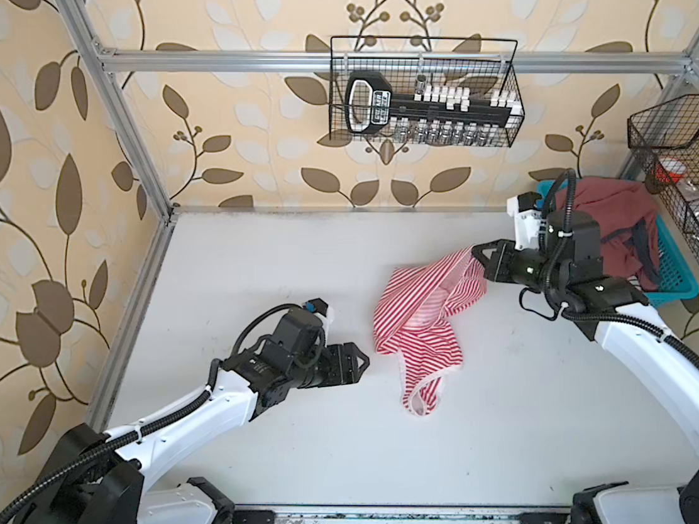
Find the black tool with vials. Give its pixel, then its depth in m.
(427, 110), 0.851 m
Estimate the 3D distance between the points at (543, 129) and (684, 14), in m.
0.32
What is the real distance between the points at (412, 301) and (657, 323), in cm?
44.0
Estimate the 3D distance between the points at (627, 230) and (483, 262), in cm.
51.5
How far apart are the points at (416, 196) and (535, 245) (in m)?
0.55
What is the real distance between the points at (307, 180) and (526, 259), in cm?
65.5
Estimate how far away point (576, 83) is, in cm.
98.7
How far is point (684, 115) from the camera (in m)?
0.96
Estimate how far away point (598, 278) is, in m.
0.63
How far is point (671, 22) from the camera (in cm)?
88.9
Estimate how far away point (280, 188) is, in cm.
121.4
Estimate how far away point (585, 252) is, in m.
0.61
